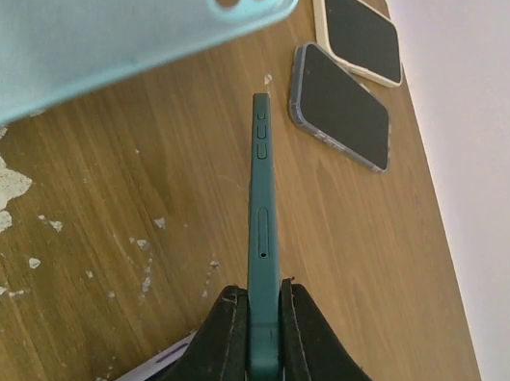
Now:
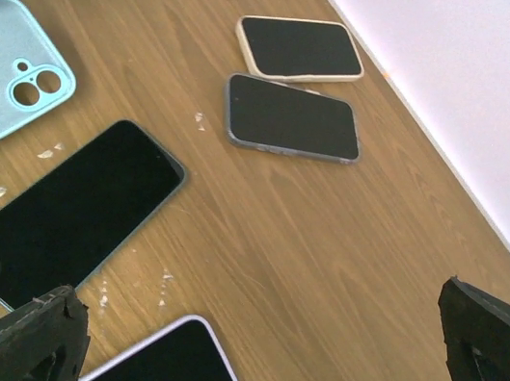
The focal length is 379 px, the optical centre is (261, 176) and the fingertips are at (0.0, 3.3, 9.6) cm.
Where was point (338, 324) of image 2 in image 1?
[345, 335]
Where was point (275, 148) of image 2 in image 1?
[329, 138]
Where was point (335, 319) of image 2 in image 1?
[343, 330]
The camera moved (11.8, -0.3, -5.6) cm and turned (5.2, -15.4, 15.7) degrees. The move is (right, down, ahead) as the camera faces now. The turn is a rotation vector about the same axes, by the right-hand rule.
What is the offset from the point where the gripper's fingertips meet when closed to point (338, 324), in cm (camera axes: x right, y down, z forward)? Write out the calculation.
Same point in image 1: (345, 335)
Lens distortion: small
Corrected for the turn = (345, 335) rotated by (-5.2, 15.4, -15.7) degrees = (522, 350)
Disparity in x = 522 − 338 = 184 px
Pixels from centre = 522 − 261 = 261 px
Depth = (focal length × move right − pixels from centre × move ahead) / disparity = (379 × 11.8 − 261 × (-5.6)) / 184 = (4472.2 − (-1461.6)) / 184 = 5933.8 / 184 = 32.2 cm
Right of the camera = (x − centre x) × depth / focal length = (338 − 261) × 32.2 / 379 = 6.5 cm
Down from the camera = (y − centre y) × depth / focal length = (324 − 176) × 32.2 / 379 = 12.6 cm
Offset = (right, down, depth) − fingertips = (6.5, 12.6, 32.2) − (0.0, 3.3, 9.6) = (6.5, 9.3, 22.6) cm
Between the fingers? no
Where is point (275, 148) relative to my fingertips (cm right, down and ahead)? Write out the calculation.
Same point in image 1: (329, 138)
Lens distortion: small
Corrected for the turn = (329, 138) rotated by (-5.2, 15.4, -15.7) degrees = (430, 138)
Disparity in x = 430 − 275 = 155 px
Pixels from centre = 430 − 261 = 169 px
Depth = (focal length × move right − pixels from centre × move ahead) / disparity = (379 × 11.8 − 169 × (-5.6)) / 155 = (4472.2 − (-946.4)) / 155 = 5418.6 / 155 = 35.0 cm
Right of the camera = (x − centre x) × depth / focal length = (275 − 261) × 35.0 / 379 = 1.3 cm
Down from the camera = (y − centre y) × depth / focal length = (148 − 176) × 35.0 / 379 = -2.6 cm
Offset = (right, down, depth) − fingertips = (1.3, -2.6, 35.0) − (0.0, 3.3, 9.6) = (1.3, -5.9, 25.4) cm
Between the fingers? no
